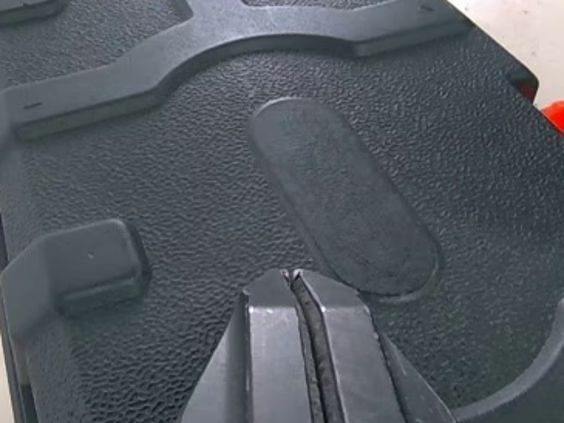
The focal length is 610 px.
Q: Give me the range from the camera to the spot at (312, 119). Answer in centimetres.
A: It's about 13.7 centimetres away.
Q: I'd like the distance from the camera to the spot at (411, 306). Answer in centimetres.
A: I'd say 11.0 centimetres.
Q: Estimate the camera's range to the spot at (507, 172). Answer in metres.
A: It's roughly 0.129 metres from the lens.
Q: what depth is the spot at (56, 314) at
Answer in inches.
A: The depth is 4.1 inches.
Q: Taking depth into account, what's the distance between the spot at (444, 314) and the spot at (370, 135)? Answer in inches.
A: They're about 1.8 inches apart.
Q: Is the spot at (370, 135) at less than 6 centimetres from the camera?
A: No.
